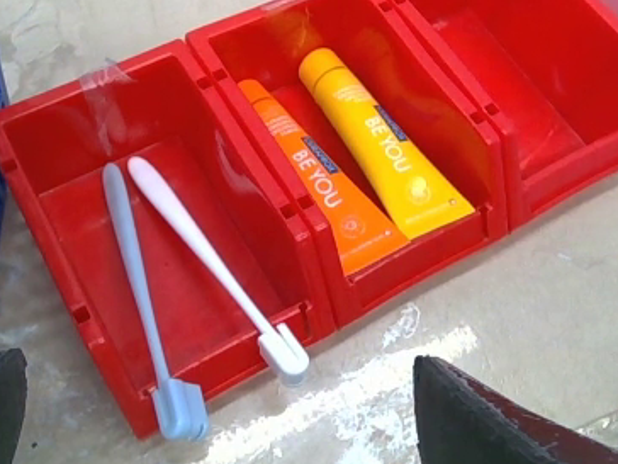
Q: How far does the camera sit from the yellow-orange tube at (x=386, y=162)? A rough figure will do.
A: 39 cm or so.
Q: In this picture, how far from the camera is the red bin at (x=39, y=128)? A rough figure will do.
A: About 36 cm from the camera.
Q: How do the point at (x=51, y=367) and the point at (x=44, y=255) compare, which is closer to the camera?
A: The point at (x=44, y=255) is the nearer one.
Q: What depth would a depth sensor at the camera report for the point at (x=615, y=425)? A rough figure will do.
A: Approximately 39 cm.
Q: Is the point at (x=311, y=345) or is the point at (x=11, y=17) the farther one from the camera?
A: The point at (x=11, y=17).
